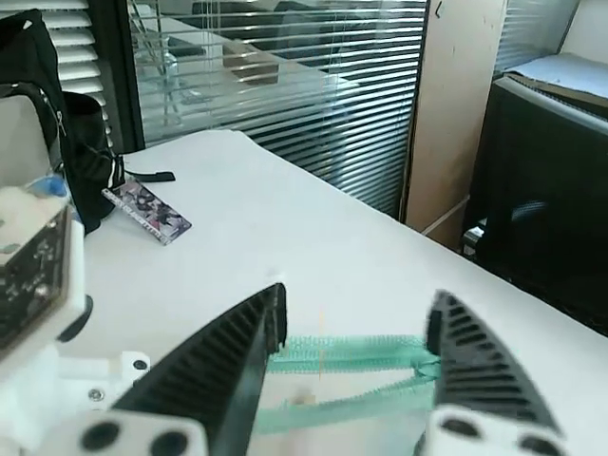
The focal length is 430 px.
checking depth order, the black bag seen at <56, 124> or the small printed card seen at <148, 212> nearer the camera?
the black bag
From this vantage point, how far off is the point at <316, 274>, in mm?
480 millimetres
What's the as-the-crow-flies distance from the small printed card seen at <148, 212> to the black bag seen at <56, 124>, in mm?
138 millimetres
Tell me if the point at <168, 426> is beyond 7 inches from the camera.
nope
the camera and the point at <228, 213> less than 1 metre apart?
yep
